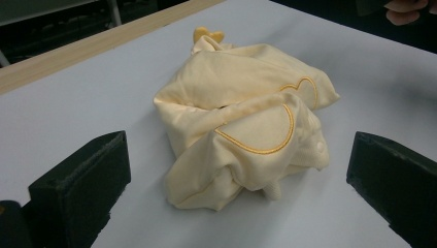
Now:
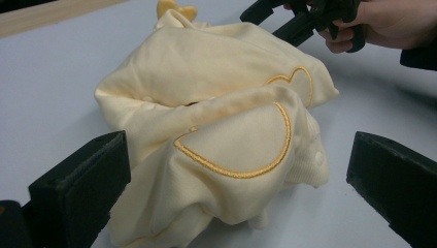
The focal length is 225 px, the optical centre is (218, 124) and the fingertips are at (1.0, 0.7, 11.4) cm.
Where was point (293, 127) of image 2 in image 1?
[295, 121]
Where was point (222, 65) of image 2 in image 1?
[244, 78]
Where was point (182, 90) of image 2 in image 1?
[216, 97]
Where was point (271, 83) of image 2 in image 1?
[282, 90]
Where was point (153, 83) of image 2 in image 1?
[194, 93]
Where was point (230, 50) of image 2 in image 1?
[250, 67]
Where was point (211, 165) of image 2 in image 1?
[239, 143]
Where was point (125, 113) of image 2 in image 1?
[176, 114]
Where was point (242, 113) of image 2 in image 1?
[259, 112]
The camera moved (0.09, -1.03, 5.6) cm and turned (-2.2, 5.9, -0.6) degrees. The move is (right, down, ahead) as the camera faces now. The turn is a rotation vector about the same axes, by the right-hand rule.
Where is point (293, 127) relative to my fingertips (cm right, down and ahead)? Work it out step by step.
In image 1: (295, 121)
Lens distortion: small
Without the rotation = (295, 121) rotated by (2.2, -5.9, 0.6) degrees = (270, 113)
Disparity in x = 270 - 293 = -23 px
Pixels from centre = 270 - 218 = 52 px
Depth = (focal length × move right - pixels from centre × move ahead) / disparity = (225 × 0.09 - 52 × 5.6) / (-23) = (20.25 - 291.2) / (-23) = -270.95 / (-23) = 11.8 cm
Right of the camera = (x - centre x) × depth / focal length = (293 - 218) × 11.8 / 225 = 3.9 cm
Down from the camera = (y - centre y) × depth / focal length = (127 - 124) × 11.8 / 225 = 0.2 cm
From the fingertips = (right, down, depth) - fingertips = (3.9, 0.2, 11.8) - (1.0, 0.7, 11.4) = (2.9, -0.5, 0.4) cm
If I closed now, would that point be between the fingertips? maybe
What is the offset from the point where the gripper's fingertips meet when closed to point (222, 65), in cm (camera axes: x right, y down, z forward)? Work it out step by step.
In image 1: (244, 78)
Lens distortion: small
Without the rotation = (244, 78) rotated by (2.2, -5.9, 0.6) degrees = (221, 69)
Disparity in y = 69 - 65 = 4 px, too small to triangulate
Depth by eye ≈ 15.5 cm
Right of the camera = (x - centre x) × depth / focal length = (222 - 218) × 15.5 / 225 = 0.3 cm
Down from the camera = (y - centre y) × depth / focal length = (65 - 124) × 15.5 / 225 = -4.1 cm
From the fingertips = (right, down, depth) - fingertips = (0.3, -4.1, 15.5) - (1.0, 0.7, 11.4) = (-0.7, -4.8, 4.1) cm
If I closed now, would that point be between the fingertips? no
